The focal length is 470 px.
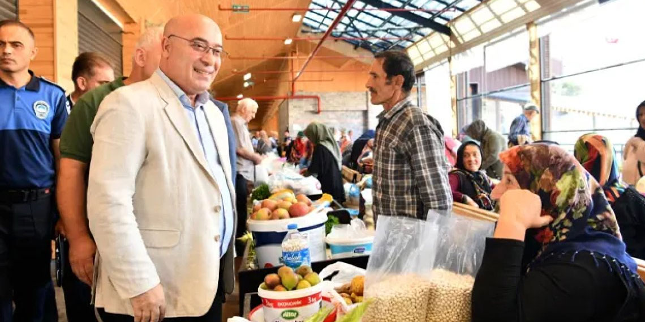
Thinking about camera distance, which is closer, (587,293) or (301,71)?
(587,293)

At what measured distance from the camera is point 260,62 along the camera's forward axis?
20172mm

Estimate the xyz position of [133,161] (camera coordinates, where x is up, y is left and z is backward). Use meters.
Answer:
(0.00, 0.56, -1.39)

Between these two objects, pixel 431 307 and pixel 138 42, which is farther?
pixel 138 42

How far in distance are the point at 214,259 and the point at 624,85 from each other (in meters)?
8.09

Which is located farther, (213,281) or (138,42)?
(138,42)

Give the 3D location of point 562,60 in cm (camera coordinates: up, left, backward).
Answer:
(183, -438, -855)

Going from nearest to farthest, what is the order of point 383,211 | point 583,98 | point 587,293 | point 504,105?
point 587,293 → point 383,211 → point 583,98 → point 504,105

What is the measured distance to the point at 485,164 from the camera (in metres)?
5.60

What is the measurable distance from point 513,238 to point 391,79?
1454 mm

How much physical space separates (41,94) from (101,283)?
4.71 feet

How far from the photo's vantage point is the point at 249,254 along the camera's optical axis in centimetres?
242

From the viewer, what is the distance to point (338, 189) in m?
5.86

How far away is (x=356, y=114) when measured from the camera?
796 inches

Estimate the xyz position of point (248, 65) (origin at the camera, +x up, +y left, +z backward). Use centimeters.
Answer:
(394, 307, -1938)

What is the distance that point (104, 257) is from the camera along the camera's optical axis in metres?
1.36

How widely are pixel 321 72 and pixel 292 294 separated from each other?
64.9ft

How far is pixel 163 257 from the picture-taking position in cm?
147

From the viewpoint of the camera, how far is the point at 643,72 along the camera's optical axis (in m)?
6.74

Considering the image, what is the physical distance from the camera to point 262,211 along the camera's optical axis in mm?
2428

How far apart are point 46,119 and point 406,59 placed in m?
1.97

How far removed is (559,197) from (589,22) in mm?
7922

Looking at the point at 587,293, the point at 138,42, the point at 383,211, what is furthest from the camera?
the point at 383,211
